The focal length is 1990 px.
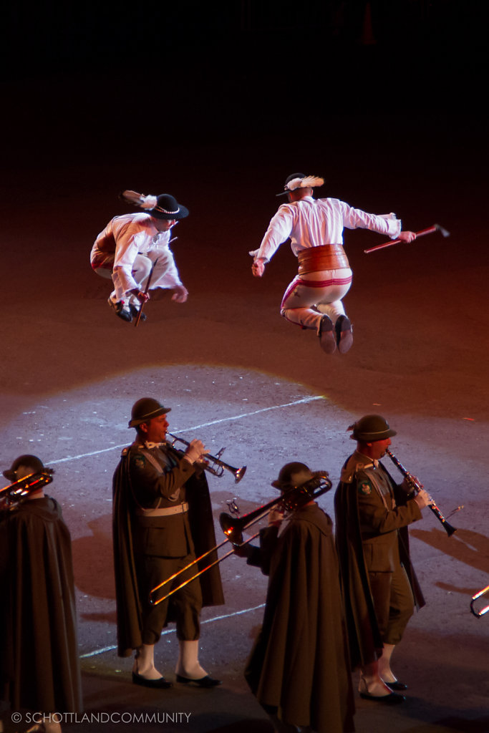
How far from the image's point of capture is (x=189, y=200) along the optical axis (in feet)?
127

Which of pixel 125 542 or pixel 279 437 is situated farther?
pixel 279 437

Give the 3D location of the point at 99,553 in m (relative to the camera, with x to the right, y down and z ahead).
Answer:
(-1.16, 1.50, 16.02)

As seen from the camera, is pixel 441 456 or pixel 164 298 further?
pixel 164 298

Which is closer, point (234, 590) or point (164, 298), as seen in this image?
point (234, 590)

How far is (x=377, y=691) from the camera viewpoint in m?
12.1

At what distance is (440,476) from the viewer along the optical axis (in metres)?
18.6

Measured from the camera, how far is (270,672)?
1068 cm

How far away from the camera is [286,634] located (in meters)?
10.7

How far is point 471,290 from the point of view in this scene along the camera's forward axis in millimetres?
30078

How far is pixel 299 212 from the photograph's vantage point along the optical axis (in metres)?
19.3

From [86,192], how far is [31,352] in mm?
14754

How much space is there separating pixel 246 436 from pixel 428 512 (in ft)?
10.6

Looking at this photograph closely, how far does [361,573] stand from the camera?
12133mm

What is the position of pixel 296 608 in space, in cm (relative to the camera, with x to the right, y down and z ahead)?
(28, 129, 1066)

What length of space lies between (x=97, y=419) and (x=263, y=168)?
69.0 ft

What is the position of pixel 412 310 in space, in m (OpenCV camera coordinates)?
(2.42, -0.81, 28.80)

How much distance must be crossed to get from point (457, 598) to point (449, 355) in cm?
1101

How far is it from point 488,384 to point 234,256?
10.6 meters

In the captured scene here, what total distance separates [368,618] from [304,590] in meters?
1.53

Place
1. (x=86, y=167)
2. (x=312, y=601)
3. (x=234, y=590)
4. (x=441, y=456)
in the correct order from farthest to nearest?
(x=86, y=167) > (x=441, y=456) > (x=234, y=590) > (x=312, y=601)

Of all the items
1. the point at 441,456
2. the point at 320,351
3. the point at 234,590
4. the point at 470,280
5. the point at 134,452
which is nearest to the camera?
the point at 134,452

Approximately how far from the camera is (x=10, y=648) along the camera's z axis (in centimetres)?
1086
